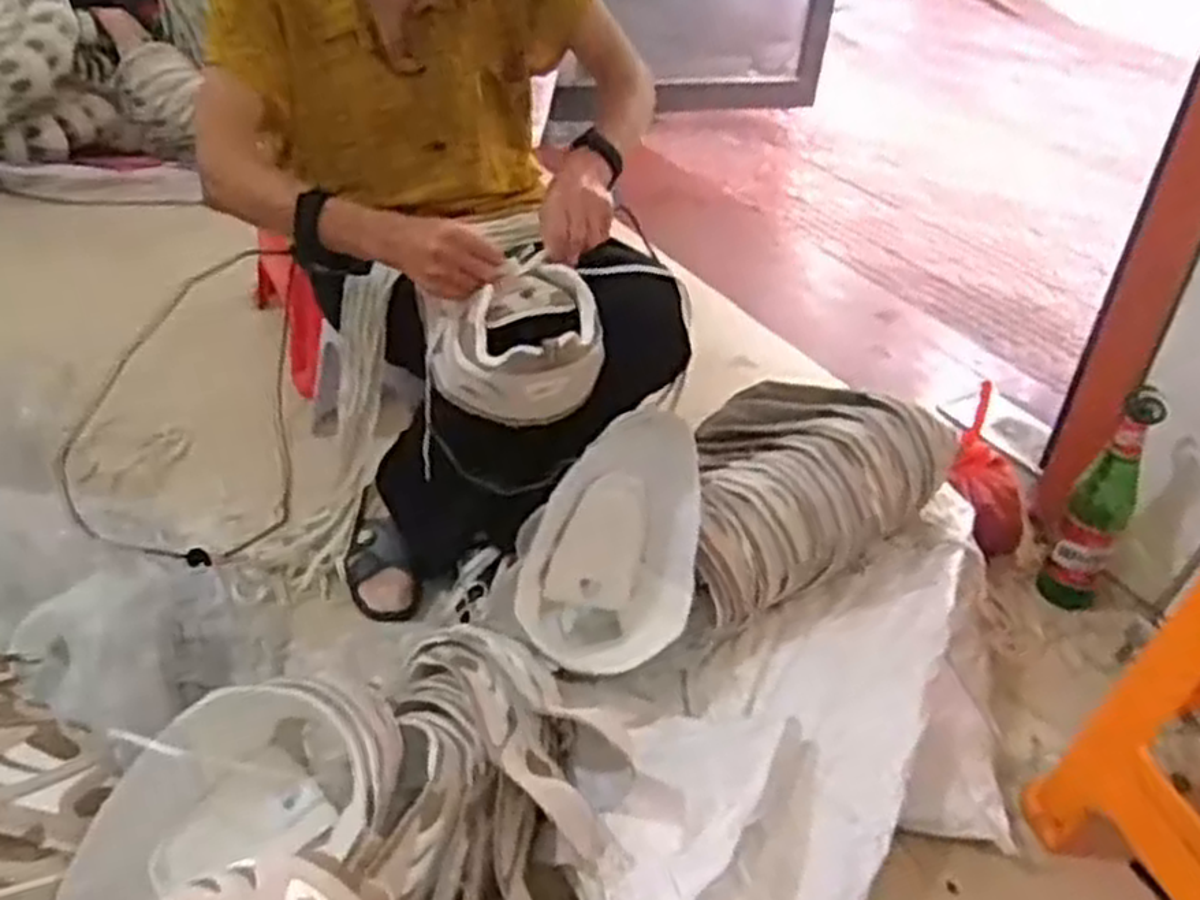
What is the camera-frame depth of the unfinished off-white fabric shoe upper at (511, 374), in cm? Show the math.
Opposite edges: (426, 350), (605, 350)
Real span across the view ~ 17.4 cm
Span in pixels = 605 - 426 = 179 px
Focal length ~ 1050 px
Depth = focal length * real span / span in pixels = 1050 * 17.4 / 179 = 102.1 cm
